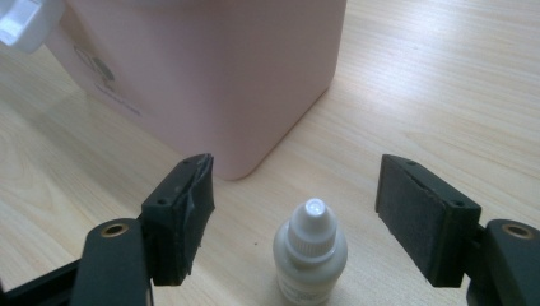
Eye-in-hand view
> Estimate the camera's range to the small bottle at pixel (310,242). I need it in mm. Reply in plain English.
Roughly 93 millimetres from the viewpoint.
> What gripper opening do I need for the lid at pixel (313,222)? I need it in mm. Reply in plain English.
About 16 millimetres, judging by the image.
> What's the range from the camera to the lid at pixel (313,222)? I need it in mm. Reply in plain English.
Approximately 86 millimetres.
